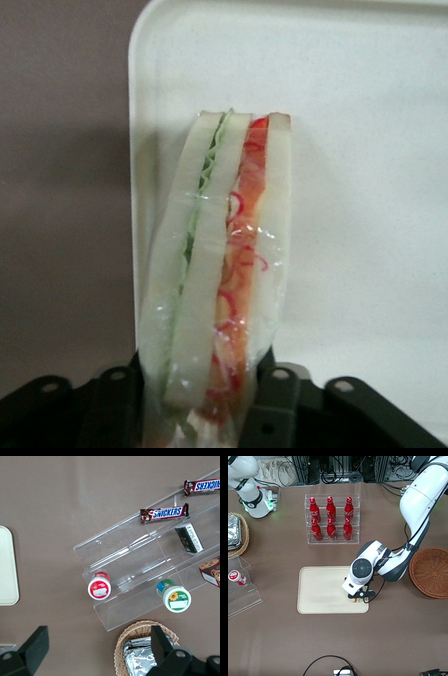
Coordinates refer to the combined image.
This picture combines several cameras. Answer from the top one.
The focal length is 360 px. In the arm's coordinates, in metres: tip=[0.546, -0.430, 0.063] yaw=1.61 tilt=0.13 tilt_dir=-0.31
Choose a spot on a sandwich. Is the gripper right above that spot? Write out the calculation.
Sandwich: pixel (221, 280)
Going straight down, the gripper lands at: (222, 284)
Gap right in the picture: about 0.009 m
Gap up in the picture: about 0.047 m
Picture right, in the arm's axes = (cos(yaw), sin(yaw)) = (cos(1.61), sin(1.61)) = (-0.039, 0.999)
Picture up, in the arm's axes = (-sin(yaw), cos(yaw)) = (-0.999, -0.039)
Move = gap right * picture right + gap up * picture up = 0.009 * (-0.039, 0.999) + 0.047 * (-0.999, -0.039) = (-0.047, 0.007) m
New position = tip + move = (0.546, -0.430) + (-0.047, 0.007) = (0.499, -0.423) m
Length of the move = sqrt((-0.047)^2 + 0.007^2) = 0.048 m
Lined up (within 0.02 m)? 0.048 >= 0.02, so no
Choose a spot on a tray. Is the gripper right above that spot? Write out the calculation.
Tray: pixel (385, 188)
Going straight down, the gripper lands at: (222, 284)
Gap right in the picture: about 0.093 m
Gap up in the picture: about 0.060 m
Picture right, in the arm's axes = (cos(yaw), sin(yaw)) = (cos(1.61), sin(1.61)) = (-0.039, 0.999)
Picture up, in the arm's axes = (-sin(yaw), cos(yaw)) = (-0.999, -0.039)
Move = gap right * picture right + gap up * picture up = 0.093 * (-0.039, 0.999) + 0.060 * (-0.999, -0.039) = (-0.064, 0.091) m
New position = tip + move = (0.546, -0.430) + (-0.064, 0.091) = (0.482, -0.339) m
Length of the move = sqrt((-0.064)^2 + 0.091^2) = 0.111 m
Lined up (within 0.02 m)? 0.111 >= 0.02, so no
